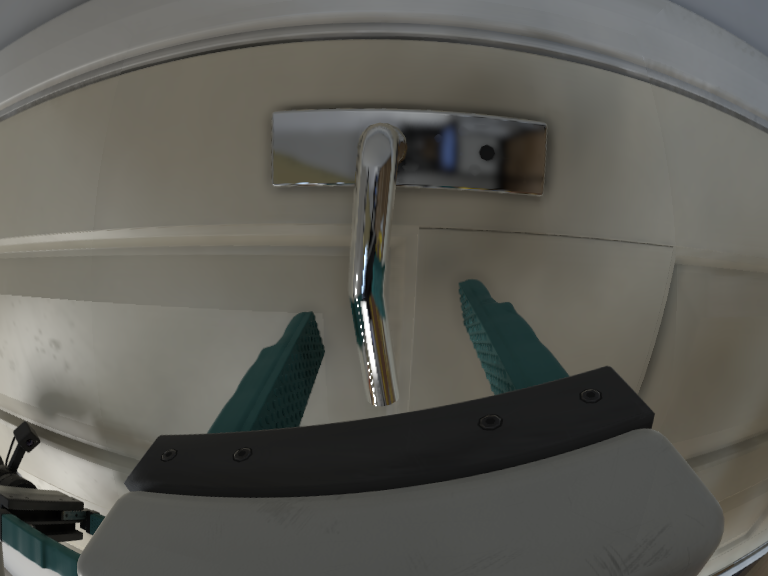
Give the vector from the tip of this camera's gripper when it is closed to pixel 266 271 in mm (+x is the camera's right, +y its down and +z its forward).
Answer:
(-75, -25, 36)

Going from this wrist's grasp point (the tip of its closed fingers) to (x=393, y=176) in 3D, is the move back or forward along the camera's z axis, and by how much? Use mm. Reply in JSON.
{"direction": "back", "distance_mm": 51}

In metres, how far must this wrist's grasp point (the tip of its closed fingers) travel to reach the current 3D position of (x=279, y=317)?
0.078

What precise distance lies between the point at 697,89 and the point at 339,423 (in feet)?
0.940

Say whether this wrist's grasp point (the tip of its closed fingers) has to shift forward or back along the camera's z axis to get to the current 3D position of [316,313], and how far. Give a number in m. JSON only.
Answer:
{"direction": "forward", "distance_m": 0.038}

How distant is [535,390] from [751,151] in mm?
299

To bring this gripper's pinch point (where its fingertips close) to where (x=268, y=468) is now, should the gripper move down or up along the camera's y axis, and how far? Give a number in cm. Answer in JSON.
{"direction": "down", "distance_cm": 1.9}

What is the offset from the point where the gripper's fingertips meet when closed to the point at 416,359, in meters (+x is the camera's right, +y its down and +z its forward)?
(0.017, 0.029, 0.042)

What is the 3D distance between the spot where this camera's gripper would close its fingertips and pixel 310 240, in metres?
0.068

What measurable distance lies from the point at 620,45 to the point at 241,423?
255 millimetres

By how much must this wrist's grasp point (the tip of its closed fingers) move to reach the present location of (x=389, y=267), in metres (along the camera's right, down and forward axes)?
(0.001, -0.027, 0.036)

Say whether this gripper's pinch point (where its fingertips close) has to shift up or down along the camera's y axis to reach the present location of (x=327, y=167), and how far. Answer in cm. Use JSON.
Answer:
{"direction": "up", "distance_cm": 7.8}

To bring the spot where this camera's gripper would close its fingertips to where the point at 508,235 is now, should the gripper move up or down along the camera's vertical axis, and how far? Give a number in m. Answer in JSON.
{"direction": "up", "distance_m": 0.045}

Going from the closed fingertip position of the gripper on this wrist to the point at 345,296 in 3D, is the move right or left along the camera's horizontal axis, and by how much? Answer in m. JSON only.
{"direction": "left", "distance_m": 0.026}

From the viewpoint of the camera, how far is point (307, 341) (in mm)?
163

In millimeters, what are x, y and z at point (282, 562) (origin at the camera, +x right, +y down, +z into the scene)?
(-14, 39, 42)

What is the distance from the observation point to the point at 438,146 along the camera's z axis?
0.598ft

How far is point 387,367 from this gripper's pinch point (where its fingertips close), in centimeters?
3.2

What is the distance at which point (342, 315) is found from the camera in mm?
226

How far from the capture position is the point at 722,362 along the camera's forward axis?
0.765 ft
